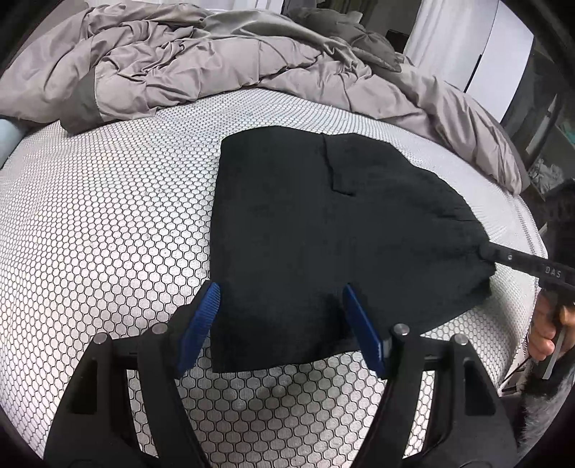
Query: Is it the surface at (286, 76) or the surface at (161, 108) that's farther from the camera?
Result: surface at (286, 76)
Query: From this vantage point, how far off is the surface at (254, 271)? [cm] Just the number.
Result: 12.7
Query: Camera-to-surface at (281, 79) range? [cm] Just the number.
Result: 43.9
